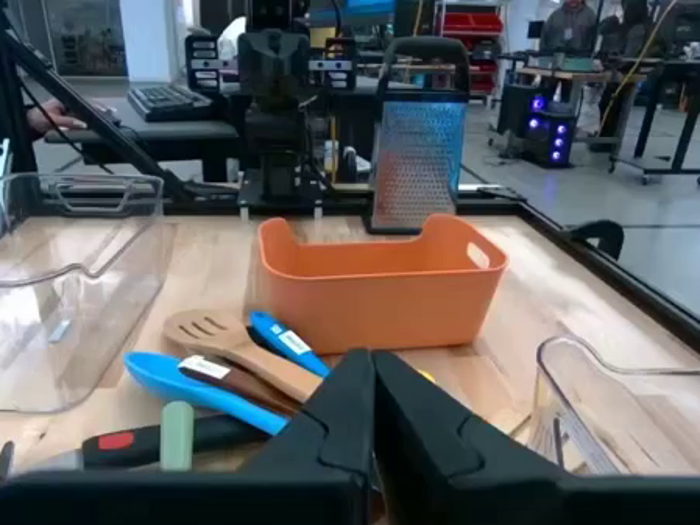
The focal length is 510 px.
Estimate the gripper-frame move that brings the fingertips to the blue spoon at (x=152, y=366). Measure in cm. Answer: The fingertips will meet the blue spoon at (x=152, y=366) after a gripper-frame move of 13 cm left, 13 cm down and 22 cm forward.
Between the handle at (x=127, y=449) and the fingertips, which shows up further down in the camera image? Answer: In the camera image, the handle at (x=127, y=449) appears further down.
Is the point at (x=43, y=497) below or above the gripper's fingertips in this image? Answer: The point at (x=43, y=497) appears below the gripper's fingertips in the image.
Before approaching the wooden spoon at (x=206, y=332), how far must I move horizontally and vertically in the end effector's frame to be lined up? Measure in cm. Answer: It's 11 cm left and 13 cm down in the gripper's frame.
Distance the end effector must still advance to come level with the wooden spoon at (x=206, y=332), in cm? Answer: 28 cm or so.
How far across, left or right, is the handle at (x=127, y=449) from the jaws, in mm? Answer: My estimate is 123 mm left.
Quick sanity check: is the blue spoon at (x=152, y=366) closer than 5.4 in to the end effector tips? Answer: no
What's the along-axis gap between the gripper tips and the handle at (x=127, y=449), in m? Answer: About 0.14 m along the axis.
